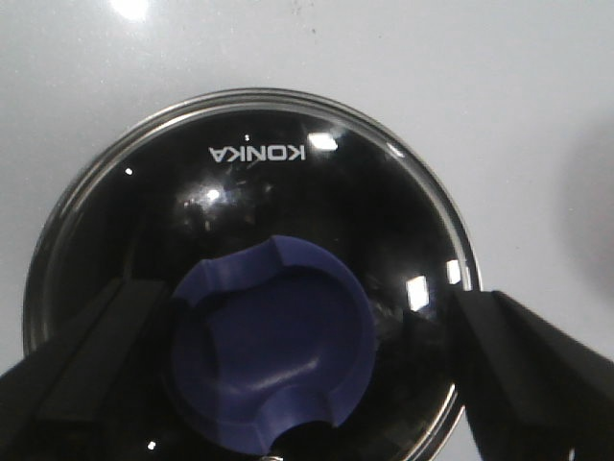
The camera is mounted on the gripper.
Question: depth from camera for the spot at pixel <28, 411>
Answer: approximately 69 mm

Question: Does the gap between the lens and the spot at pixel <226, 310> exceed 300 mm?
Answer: no

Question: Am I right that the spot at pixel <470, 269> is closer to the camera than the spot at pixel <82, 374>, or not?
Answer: no

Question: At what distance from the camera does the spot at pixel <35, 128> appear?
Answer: approximately 257 mm

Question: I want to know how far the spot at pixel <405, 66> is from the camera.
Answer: approximately 280 mm

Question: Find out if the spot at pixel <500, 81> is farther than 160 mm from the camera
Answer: yes

